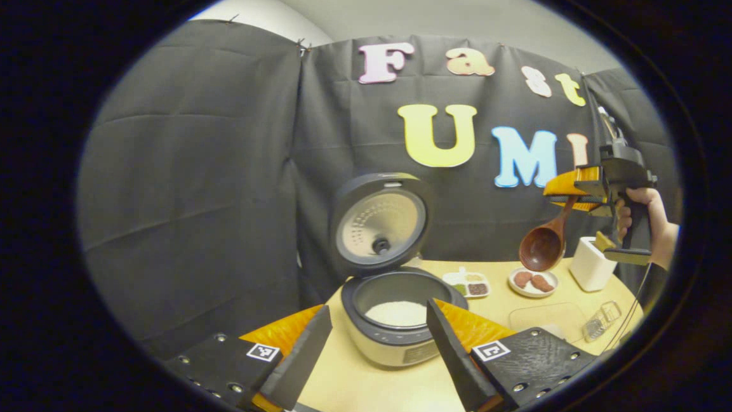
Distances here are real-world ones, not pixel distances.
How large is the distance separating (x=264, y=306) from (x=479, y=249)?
104.3 cm

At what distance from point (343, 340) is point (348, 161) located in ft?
2.620

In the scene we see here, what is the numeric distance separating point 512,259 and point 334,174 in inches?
39.77

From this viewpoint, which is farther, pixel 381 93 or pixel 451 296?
pixel 381 93

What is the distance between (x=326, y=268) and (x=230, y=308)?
1.948 feet

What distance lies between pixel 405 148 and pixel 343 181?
12.89 inches

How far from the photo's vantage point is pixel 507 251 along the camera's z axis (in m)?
0.792

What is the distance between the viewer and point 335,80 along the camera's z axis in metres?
0.846

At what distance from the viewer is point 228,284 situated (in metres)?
0.602

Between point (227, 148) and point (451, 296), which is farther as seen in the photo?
point (227, 148)

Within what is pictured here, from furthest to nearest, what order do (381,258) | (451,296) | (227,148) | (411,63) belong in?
(411,63) → (227,148) → (381,258) → (451,296)

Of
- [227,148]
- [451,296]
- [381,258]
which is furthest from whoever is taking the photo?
[227,148]

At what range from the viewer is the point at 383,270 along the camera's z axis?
18.91 inches

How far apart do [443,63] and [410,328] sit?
45.54 inches

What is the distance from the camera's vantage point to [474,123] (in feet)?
2.406

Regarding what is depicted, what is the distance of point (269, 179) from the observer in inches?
32.95

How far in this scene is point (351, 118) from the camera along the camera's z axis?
0.875 metres

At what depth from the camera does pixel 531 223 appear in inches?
28.85

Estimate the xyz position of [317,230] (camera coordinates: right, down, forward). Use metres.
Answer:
(-0.251, 0.139, 1.009)

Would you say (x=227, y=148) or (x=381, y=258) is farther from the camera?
(x=227, y=148)

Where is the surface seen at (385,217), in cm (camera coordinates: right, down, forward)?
(4.1, 2.8, 44.0)

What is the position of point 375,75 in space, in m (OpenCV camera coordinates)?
(0.032, -0.732, 0.811)

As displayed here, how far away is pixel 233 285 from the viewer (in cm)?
62.5
